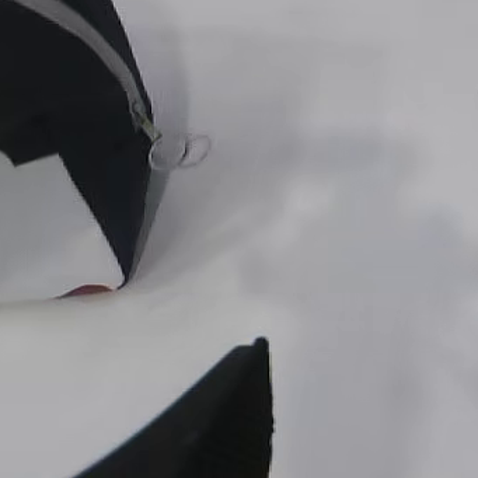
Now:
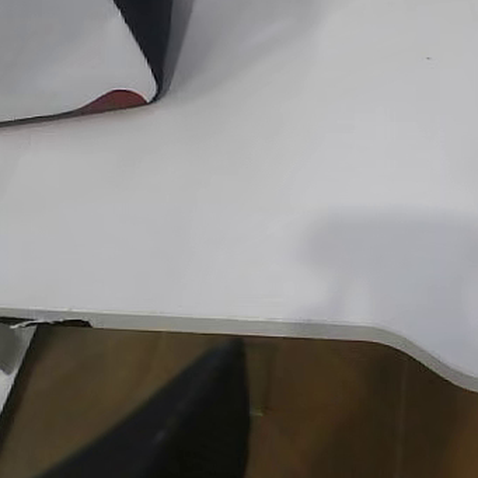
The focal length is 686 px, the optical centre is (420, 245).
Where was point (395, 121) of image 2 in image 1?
[335, 331]
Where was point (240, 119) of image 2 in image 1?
[197, 314]
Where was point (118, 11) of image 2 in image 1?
[96, 223]
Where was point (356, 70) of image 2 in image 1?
[307, 272]
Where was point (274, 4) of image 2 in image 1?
[241, 190]
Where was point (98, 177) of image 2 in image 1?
[61, 364]
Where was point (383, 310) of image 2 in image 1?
out of view
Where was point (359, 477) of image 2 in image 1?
out of view
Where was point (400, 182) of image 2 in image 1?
[331, 397]
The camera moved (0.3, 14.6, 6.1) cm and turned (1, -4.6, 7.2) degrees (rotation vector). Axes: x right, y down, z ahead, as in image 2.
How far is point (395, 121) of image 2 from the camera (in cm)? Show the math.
Same point in image 1: (335, 331)
Lens distortion: small
Without the rotation = (335, 331) rotated by (-1, 4.6, -7.2) degrees = (402, 349)
Parallax in y = 349 − 121 = 228 px
Pixels from centre = 349 − 245 = 104 px
Depth = (focal length × move down − pixels from centre × move ahead) ÷ parallax = (686 × 14.6 − 104 × 6.1) ÷ 228 = (10015.6 − 634.4) ÷ 228 = 9381.2 ÷ 228 = 41.1 cm
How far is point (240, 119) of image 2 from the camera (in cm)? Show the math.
Same point in image 1: (197, 314)
Lens distortion: small
Without the rotation = (197, 314) rotated by (-1, 4.6, -7.2) degrees = (267, 348)
Parallax in y = 348 − 119 = 229 px
Pixels from centre = 348 − 245 = 103 px
Depth = (focal length × move down − pixels from centre × move ahead) ÷ parallax = (686 × 14.6 − 103 × 6.1) ÷ 229 = (10015.6 − 628.3) ÷ 229 = 9387.3 ÷ 229 = 41.0 cm
